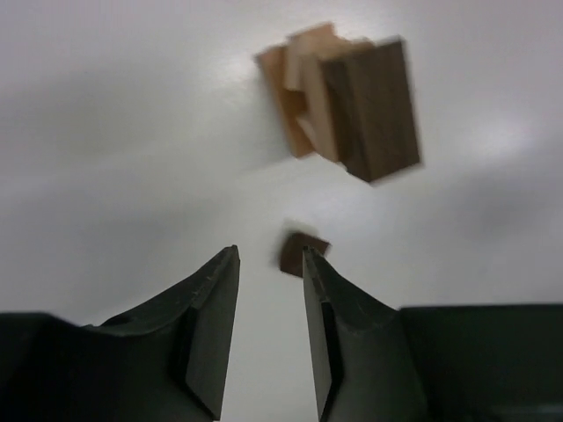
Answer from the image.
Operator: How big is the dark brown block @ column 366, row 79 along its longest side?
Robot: Looks like 57 mm.
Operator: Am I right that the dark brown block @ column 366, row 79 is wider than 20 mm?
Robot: yes
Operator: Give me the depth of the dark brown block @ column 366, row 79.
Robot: Maybe 145 mm.
